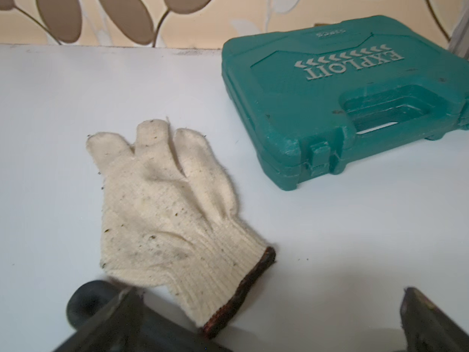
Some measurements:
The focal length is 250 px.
To center the gripper on the white glove at pixel (168,221), go left or right?
left
how far in front of the tool tip is the white glove at pixel (168,221), along the approach
I need it in cm. A rough figure will do. Leave out the unit.
9
